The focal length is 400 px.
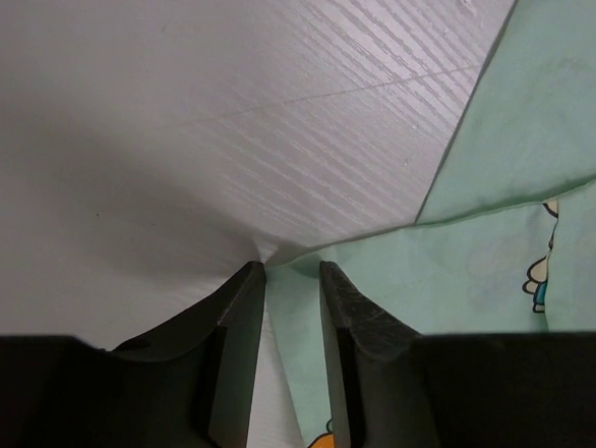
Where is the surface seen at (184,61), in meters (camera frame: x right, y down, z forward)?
(-0.033, -0.048, 0.117)

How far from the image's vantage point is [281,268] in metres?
0.15

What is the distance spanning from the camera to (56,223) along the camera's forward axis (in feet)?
0.42

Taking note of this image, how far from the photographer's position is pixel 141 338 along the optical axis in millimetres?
77

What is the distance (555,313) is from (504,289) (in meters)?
0.04

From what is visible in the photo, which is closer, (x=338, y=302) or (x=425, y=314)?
(x=338, y=302)

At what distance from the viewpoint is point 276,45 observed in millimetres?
121

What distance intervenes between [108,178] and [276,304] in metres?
0.08

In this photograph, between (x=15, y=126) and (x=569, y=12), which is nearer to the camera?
(x=15, y=126)

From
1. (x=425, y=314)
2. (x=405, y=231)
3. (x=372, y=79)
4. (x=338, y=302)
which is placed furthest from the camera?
(x=425, y=314)

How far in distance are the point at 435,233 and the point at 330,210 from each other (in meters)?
0.05

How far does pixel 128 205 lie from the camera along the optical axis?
130 mm

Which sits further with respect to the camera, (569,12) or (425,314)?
(425,314)

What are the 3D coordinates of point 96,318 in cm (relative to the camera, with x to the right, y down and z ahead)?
(-7.3, 3.4, 14.4)

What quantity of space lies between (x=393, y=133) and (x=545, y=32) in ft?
0.21

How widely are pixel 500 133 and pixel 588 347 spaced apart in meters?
0.14

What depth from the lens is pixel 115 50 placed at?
11.2 centimetres

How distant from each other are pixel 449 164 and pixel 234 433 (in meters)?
0.12

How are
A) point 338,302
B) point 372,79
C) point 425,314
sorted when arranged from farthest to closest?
point 425,314
point 372,79
point 338,302

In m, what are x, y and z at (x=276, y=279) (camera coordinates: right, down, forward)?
(-0.008, 0.021, 0.155)

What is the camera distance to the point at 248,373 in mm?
113

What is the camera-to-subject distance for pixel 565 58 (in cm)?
14.4

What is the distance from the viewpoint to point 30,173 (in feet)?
0.39
